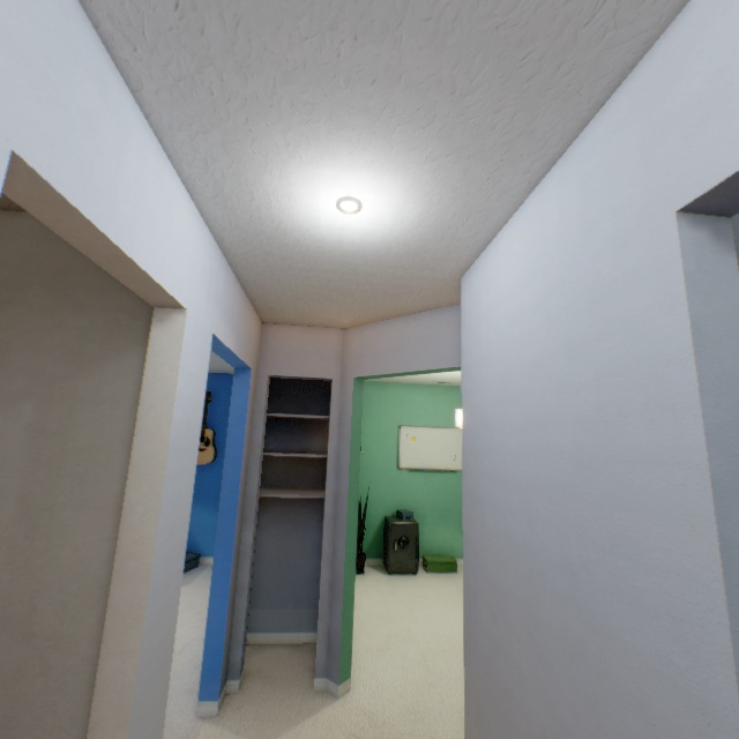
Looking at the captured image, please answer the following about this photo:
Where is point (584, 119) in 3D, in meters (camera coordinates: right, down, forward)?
(0.58, -0.67, 0.99)

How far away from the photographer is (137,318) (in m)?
1.49

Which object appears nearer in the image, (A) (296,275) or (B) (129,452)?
(B) (129,452)

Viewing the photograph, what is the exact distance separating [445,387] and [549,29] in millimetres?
4956

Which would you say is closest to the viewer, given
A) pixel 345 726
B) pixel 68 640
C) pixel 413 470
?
pixel 68 640

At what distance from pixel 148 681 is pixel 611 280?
1887mm

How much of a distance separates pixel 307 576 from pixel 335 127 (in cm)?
322

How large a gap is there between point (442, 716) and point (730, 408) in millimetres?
2615

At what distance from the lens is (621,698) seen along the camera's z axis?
2.57ft

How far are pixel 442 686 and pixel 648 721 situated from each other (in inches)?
93.0

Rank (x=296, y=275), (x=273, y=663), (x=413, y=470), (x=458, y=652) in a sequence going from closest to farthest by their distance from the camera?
(x=296, y=275), (x=273, y=663), (x=458, y=652), (x=413, y=470)

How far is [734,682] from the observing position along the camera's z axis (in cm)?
57

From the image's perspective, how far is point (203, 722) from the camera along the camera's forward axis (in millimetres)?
2145

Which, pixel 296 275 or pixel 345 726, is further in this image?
pixel 345 726

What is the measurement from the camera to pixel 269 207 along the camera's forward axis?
4.65 ft

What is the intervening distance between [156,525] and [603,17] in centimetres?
181

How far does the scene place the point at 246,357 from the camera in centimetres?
241

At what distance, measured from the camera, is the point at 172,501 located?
138 cm

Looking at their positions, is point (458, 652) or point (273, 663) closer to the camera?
point (273, 663)

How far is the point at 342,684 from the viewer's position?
2422 millimetres

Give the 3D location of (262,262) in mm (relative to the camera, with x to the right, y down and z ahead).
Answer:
(-541, -541, 1871)

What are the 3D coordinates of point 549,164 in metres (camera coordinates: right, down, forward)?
(0.56, -0.64, 1.15)

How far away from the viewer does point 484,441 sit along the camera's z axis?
1.55 m
